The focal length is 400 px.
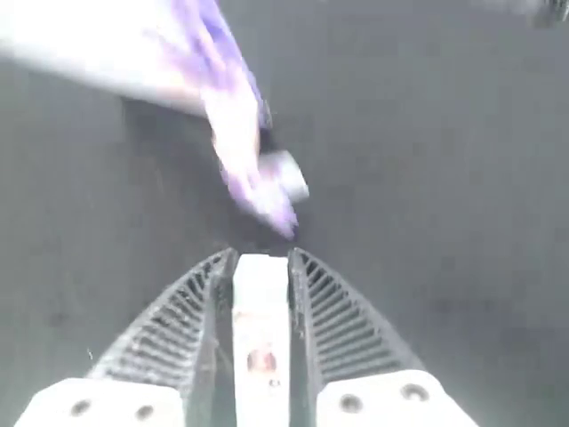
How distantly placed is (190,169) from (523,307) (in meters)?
0.27

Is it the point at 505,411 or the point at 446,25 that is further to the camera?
the point at 446,25

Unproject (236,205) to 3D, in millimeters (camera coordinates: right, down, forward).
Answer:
(-33, -4, 310)

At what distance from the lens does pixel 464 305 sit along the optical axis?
28.4cm

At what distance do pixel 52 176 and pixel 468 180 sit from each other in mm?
325

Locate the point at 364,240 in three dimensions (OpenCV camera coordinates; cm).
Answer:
(6.3, 2.2, 30.1)

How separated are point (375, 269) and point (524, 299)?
0.345 ft

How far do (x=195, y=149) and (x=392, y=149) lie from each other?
161mm

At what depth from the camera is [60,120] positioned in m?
0.33

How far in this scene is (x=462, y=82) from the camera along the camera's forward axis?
1.152 ft

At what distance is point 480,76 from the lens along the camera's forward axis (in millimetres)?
352

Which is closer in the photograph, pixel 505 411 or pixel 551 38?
pixel 505 411

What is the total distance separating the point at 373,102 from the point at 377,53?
0.05 meters

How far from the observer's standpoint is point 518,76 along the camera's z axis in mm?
352

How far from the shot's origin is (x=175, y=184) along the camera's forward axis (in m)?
0.32

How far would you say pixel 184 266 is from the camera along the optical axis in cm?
29.2

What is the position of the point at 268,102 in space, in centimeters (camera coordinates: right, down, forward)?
(-1.0, -9.3, 34.5)

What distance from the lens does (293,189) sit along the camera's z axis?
31.1cm

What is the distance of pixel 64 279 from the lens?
288mm

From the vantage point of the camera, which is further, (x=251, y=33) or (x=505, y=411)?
(x=251, y=33)

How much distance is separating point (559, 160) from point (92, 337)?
14.88 inches
